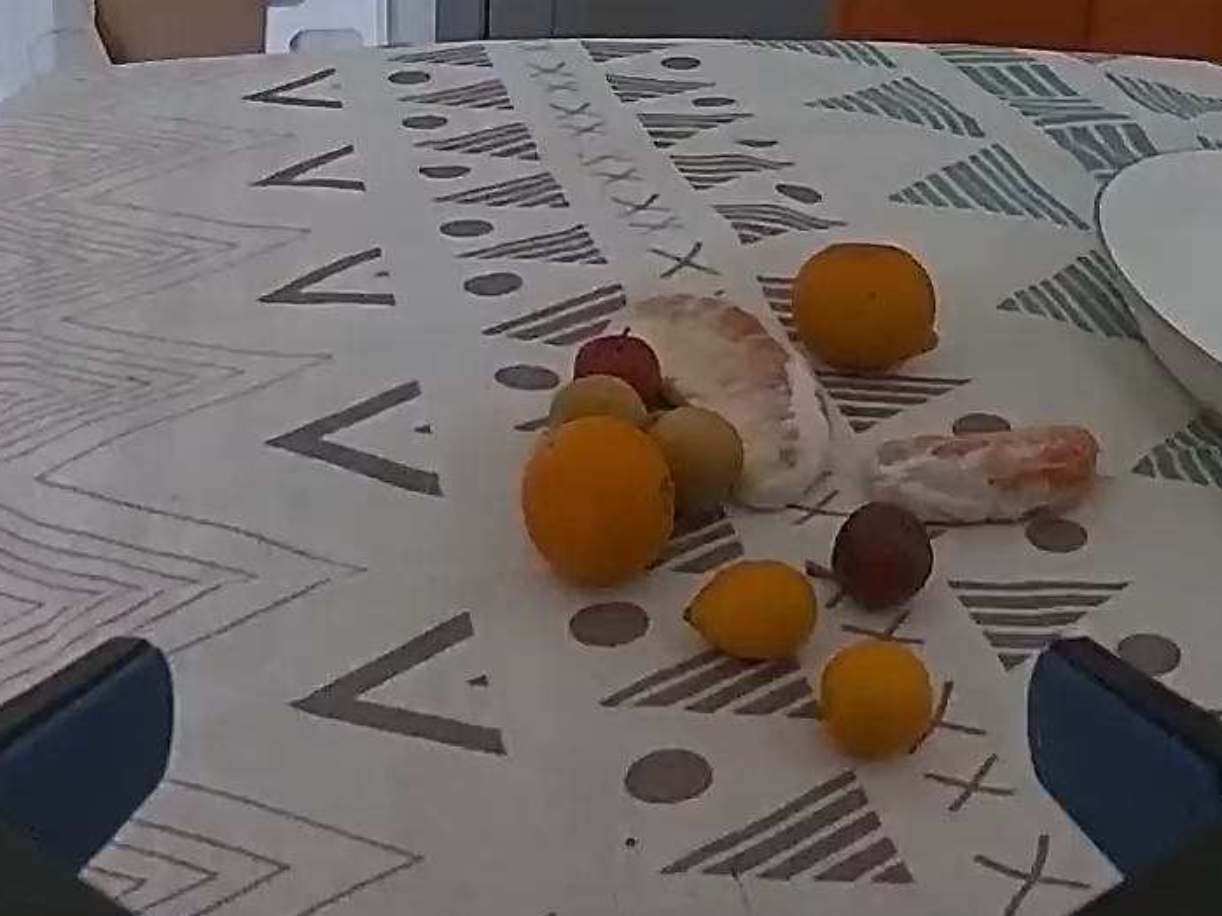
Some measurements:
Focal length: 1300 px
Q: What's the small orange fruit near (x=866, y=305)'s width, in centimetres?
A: ~4.4 cm
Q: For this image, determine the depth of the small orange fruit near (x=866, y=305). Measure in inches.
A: ~14.8 in
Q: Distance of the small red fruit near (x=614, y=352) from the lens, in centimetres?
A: ~35.5 cm
